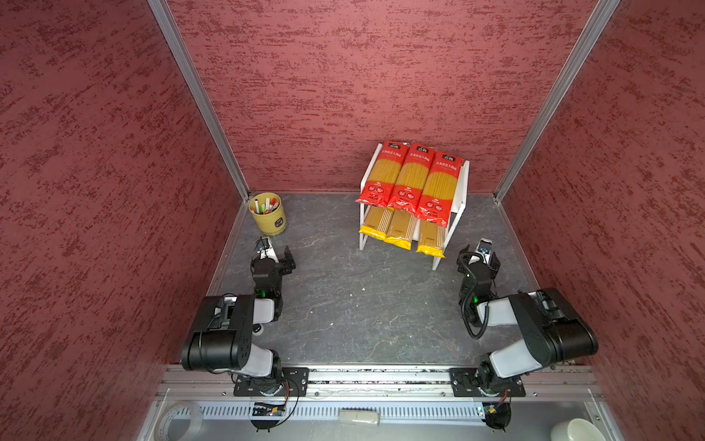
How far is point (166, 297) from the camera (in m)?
0.770
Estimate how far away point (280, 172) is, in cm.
117.9
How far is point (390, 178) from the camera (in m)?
0.775
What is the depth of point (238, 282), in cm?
95.0
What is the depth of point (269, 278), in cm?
70.2
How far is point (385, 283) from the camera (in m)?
0.956
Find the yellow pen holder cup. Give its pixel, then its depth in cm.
(268, 212), 95.3 cm
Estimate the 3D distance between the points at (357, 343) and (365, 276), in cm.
23.0
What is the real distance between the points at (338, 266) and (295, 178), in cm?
47.1
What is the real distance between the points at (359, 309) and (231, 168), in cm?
78.3
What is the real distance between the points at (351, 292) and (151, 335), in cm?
57.4
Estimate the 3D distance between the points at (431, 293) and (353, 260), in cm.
31.0
